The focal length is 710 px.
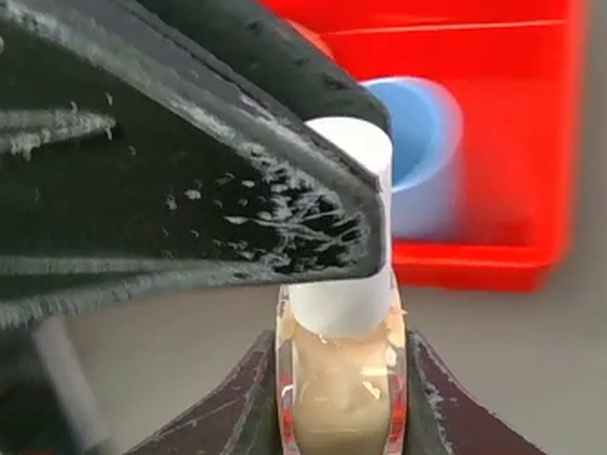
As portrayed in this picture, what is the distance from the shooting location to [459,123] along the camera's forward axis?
1.895 feet

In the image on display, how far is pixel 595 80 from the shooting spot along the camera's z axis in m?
0.557

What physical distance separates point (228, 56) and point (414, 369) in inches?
2.38

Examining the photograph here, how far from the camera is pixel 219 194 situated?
0.087m

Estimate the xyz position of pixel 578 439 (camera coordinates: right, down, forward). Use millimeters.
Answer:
(172, 132, 424)

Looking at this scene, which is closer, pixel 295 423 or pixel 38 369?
pixel 295 423

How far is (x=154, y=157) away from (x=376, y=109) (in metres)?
0.034

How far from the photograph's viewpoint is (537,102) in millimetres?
562

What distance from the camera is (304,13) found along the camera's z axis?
0.666 m

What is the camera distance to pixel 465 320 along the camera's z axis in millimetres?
489

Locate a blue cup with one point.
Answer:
[423,145]

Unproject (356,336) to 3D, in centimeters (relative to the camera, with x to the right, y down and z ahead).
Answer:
(0.8, 1.7, 10.8)

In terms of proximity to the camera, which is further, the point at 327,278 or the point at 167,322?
the point at 167,322

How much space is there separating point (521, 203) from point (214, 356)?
25.9 cm

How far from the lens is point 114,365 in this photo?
1.868 feet

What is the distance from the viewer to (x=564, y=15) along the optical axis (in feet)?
1.639

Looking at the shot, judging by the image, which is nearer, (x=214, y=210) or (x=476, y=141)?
(x=214, y=210)
